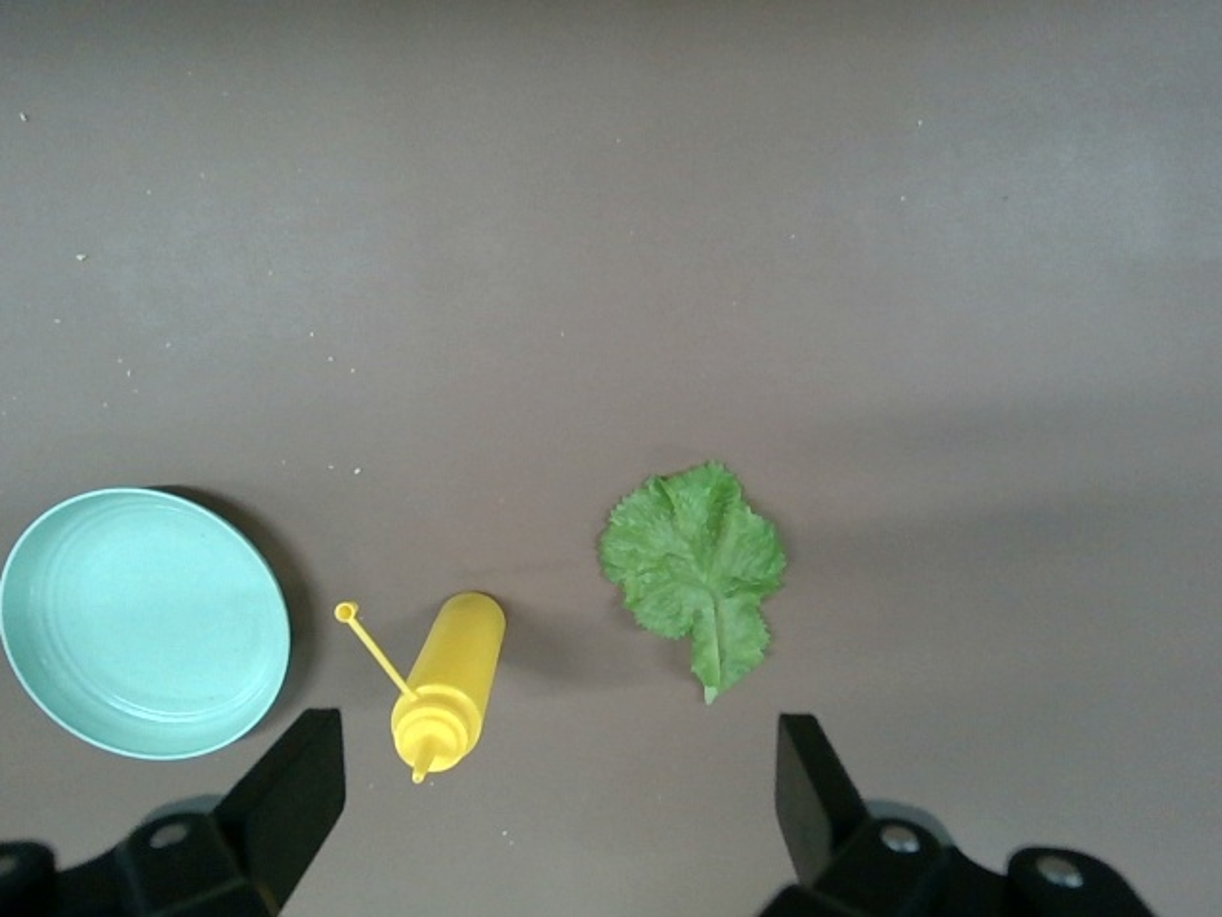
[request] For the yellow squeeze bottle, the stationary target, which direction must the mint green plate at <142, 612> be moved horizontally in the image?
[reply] Right.
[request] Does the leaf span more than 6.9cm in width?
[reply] Yes.
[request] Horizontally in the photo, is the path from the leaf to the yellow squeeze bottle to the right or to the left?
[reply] Left.
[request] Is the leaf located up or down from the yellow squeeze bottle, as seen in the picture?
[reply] Up.
